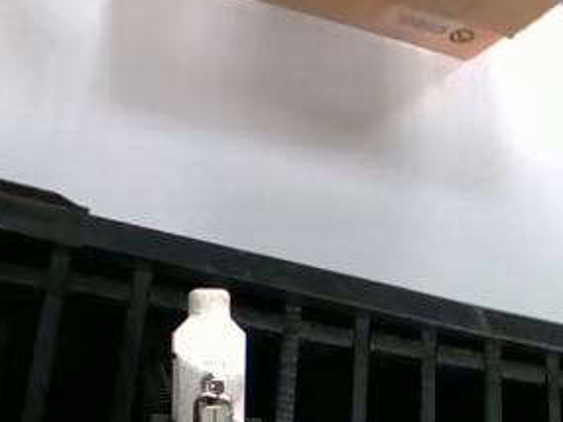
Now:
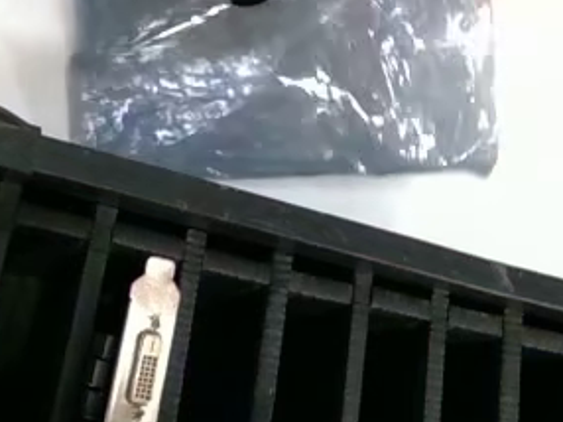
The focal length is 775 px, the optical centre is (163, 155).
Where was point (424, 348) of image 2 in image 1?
[417, 382]
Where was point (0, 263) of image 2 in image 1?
[57, 324]
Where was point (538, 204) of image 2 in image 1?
[513, 248]
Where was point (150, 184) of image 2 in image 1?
[180, 251]
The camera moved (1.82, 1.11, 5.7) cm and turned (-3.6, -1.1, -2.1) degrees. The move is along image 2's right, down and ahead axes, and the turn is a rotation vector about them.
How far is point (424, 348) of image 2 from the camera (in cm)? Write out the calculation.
Match in image 1: (417, 382)
Lens distortion: small
Without the rotation = (417, 382) rotated by (3.6, 1.1, 2.1) degrees = (422, 341)
Shift in y = 341 - 348 = -7 px, too small to triangulate
Depth by eye ≈ 34.3 cm
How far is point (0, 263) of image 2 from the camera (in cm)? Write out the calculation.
Match in image 1: (57, 324)
Lens distortion: small
Without the rotation = (57, 324) rotated by (3.6, 1.1, 2.1) degrees = (68, 270)
Shift in x = 68 - 0 = 68 px
Pixels from centre = 68 - 163 = -95 px
Depth = (focal length · move right - pixels from centre · move ahead) / shift = (775 · 1.82 - (-95) · 5.7) / 68 = (1410.5 - (-541.5)) / 68 = 1952 / 68 = 28.7 cm
